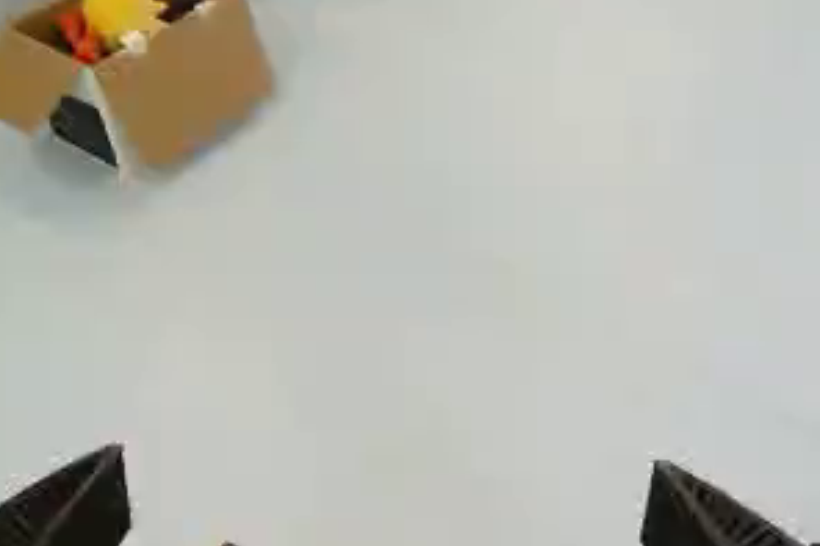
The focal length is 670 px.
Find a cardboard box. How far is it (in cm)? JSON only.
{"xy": [134, 109], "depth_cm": 150.4}
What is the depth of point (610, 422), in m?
1.182
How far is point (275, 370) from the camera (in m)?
1.266
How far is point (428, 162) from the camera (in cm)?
167.5
